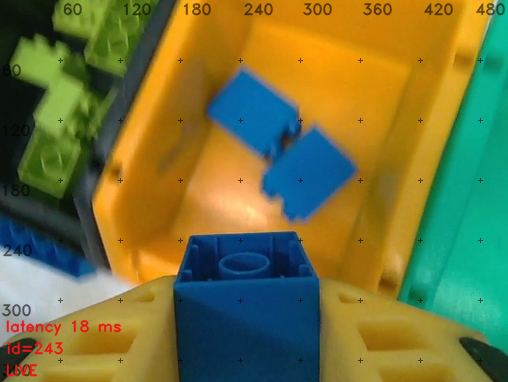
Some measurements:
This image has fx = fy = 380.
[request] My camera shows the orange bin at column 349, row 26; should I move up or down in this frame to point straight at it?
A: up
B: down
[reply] A: up
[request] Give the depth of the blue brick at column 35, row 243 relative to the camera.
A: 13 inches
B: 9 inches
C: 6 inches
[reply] B: 9 inches
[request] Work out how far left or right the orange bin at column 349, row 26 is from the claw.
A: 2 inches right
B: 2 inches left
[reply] A: 2 inches right
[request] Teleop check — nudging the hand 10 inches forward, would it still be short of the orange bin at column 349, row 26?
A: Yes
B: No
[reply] B: No
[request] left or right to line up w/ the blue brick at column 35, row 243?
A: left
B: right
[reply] A: left
